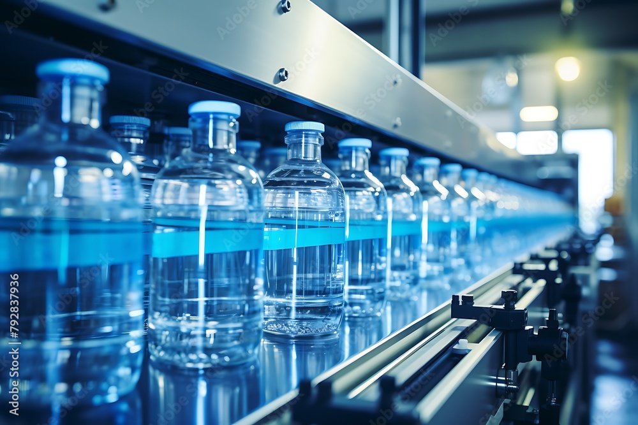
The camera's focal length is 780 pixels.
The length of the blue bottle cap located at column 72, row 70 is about 40 mm.
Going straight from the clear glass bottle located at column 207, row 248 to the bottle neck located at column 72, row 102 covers 142 mm.
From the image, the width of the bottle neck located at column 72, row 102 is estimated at 35 mm.
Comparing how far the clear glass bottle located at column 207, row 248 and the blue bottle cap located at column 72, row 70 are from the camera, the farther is the clear glass bottle.
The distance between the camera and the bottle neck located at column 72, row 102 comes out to 445 mm.
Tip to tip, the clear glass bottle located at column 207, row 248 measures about 181 mm.
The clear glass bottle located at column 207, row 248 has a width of 73 mm.
